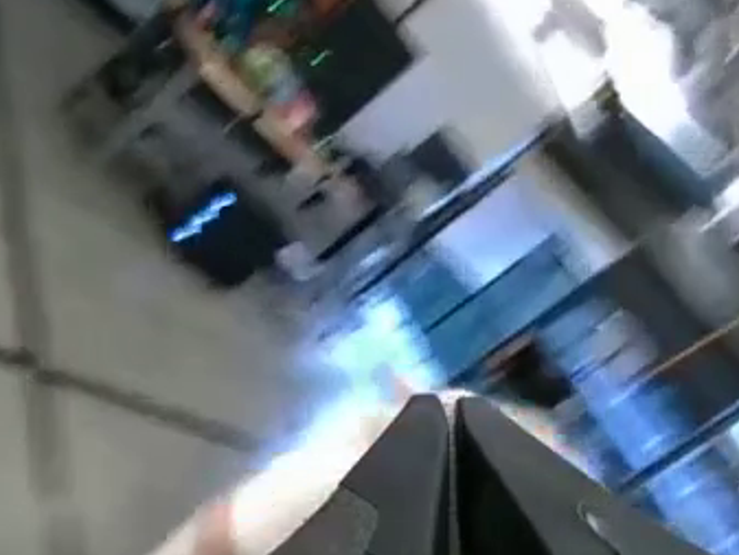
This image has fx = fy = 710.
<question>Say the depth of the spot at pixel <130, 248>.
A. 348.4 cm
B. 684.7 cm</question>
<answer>A</answer>
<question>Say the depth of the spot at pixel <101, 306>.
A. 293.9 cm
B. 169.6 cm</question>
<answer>A</answer>
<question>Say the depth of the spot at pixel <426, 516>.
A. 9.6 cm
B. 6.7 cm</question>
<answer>B</answer>
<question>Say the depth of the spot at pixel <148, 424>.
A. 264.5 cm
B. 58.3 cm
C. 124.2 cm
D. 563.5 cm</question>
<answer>A</answer>
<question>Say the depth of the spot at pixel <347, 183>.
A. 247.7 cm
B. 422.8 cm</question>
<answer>B</answer>
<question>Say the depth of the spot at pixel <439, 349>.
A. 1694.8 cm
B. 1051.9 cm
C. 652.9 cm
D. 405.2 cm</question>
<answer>D</answer>
